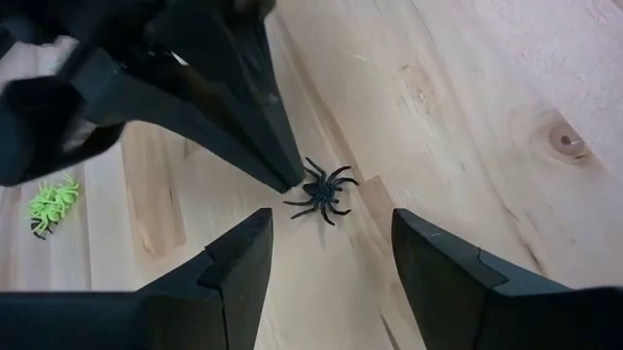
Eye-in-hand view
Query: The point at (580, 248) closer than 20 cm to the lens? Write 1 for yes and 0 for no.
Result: 1
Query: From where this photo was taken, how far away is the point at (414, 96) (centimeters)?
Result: 13.2
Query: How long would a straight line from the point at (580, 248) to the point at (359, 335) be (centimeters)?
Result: 7.9
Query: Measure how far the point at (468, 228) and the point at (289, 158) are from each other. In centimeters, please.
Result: 7.0
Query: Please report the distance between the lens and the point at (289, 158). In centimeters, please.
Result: 12.5
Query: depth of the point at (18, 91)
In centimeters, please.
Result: 11.9
